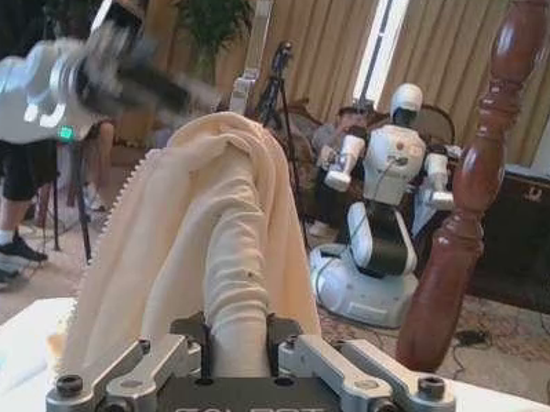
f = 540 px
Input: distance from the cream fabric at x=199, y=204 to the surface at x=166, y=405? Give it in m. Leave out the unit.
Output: 0.108
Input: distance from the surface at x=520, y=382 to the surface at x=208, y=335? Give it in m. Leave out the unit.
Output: 2.592
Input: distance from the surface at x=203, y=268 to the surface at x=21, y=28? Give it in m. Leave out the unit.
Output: 1.887
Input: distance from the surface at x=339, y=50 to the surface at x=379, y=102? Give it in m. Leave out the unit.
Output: 0.600
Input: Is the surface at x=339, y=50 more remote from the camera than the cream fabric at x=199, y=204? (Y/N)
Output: Y
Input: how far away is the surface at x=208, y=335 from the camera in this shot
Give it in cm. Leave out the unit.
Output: 18.4
